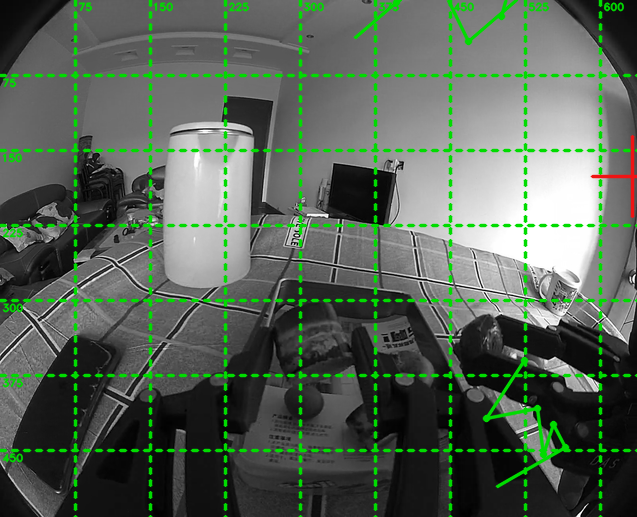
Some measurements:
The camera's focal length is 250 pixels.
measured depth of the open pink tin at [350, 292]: 10.5 inches
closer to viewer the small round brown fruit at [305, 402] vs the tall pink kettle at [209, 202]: The small round brown fruit
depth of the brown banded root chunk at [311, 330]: 4.0 inches
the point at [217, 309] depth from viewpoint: 10.4 inches
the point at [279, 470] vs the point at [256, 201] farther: The point at [256, 201]
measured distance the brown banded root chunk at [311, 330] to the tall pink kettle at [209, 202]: 9.3 inches
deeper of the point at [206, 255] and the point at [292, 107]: The point at [292, 107]
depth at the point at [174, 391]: 5.9 inches
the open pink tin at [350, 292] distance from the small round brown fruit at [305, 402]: 5.6 inches
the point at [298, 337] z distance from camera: 4.0 inches
